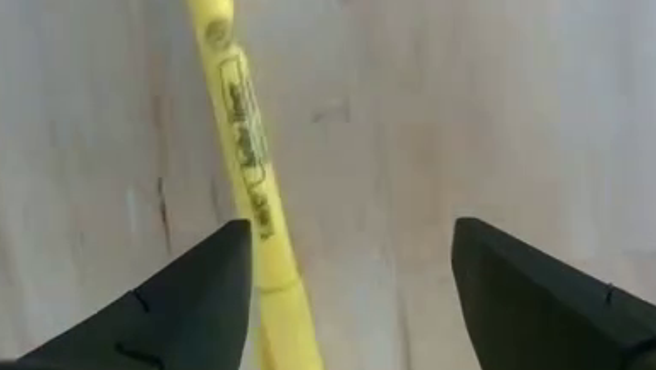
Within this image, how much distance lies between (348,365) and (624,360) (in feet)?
0.283

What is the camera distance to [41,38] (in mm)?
122

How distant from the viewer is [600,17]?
0.428 feet

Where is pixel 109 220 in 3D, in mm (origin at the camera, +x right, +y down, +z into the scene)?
(-51, 8, 130)

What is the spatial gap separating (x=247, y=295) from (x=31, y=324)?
0.219ft

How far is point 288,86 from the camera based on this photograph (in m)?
0.128

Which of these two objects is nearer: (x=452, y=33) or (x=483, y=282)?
(x=483, y=282)

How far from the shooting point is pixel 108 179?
0.128m

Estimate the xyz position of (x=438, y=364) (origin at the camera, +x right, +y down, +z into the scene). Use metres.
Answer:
(0.028, 0.045, 0.142)

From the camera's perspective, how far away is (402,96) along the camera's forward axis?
5.11 inches

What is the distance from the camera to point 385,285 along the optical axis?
0.137 m

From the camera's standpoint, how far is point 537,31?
13.0cm

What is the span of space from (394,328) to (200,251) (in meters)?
0.069

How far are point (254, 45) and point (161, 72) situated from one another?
2.2 cm

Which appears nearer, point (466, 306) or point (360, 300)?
point (466, 306)

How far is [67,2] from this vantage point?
0.121 metres

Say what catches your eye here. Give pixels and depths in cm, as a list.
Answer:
- slim yellow pen (247,191): 12.3 cm
